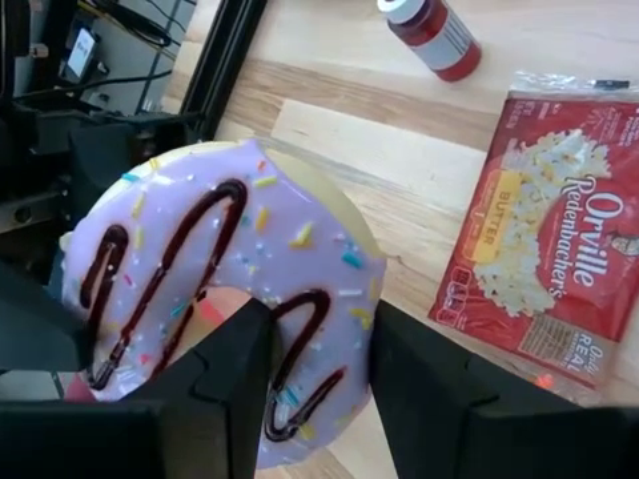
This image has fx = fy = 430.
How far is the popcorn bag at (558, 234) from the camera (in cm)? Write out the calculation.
Real size ≈ 17.2 cm
Edge pixels: (511, 352), (620, 81)
Apparent size = √((620 - 511)² + (352 - 81)²) = 292 px
Distance = focal length × real size / apparent size = 430 × 17.2 / 292 = 25.3 cm
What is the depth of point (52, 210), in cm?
16.6
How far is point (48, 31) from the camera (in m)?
0.800
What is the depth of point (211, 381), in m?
0.065
